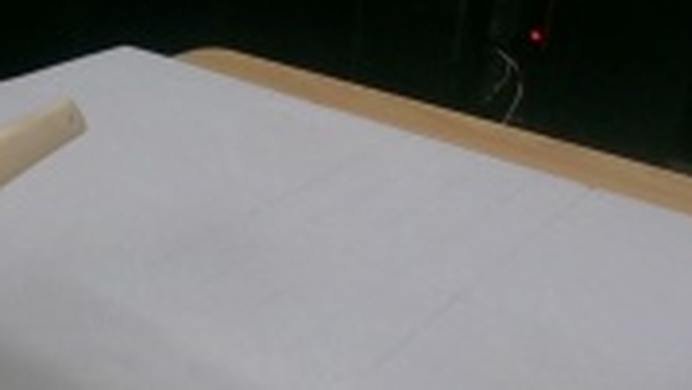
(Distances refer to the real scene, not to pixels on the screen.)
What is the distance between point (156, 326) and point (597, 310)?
19.0cm

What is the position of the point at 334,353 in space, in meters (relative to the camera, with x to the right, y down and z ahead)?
(-0.005, 0.063, 0.332)

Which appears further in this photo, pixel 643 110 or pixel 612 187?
pixel 643 110

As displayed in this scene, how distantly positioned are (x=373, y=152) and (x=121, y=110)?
17.6cm

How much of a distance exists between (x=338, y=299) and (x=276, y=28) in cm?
138.7

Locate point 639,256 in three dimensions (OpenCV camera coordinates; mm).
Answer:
(142, 31, 418)

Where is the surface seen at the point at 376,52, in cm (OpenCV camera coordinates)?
(5.6, -27.3, 164.1)

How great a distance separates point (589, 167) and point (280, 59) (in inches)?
48.00

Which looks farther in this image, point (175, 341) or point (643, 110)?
point (643, 110)

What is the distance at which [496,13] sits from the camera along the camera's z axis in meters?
2.10

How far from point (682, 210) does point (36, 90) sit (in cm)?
42.9

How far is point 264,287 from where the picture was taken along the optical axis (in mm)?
371

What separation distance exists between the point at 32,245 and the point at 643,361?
0.912ft

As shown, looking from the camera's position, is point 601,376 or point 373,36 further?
point 373,36

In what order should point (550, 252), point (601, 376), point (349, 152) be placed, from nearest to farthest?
point (601, 376), point (550, 252), point (349, 152)

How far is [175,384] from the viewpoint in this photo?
1.015 feet

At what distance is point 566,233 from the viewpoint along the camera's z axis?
0.43m

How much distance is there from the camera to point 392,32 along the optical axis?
1.64 meters

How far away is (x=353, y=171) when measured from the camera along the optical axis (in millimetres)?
489

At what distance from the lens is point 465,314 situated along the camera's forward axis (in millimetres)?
362

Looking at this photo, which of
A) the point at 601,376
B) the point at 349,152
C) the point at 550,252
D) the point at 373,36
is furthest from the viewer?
the point at 373,36

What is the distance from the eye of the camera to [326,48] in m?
1.64

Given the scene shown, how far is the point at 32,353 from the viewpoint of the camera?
12.57 inches
